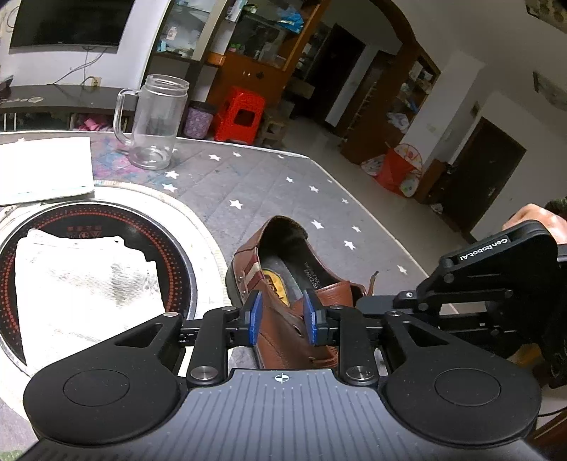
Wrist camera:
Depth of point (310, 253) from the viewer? approx. 26 cm
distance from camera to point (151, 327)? approx. 8 cm
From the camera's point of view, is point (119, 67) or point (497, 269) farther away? point (119, 67)
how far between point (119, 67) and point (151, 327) approx. 232 cm
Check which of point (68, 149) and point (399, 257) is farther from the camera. point (399, 257)
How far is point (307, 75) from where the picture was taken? approx. 422 cm
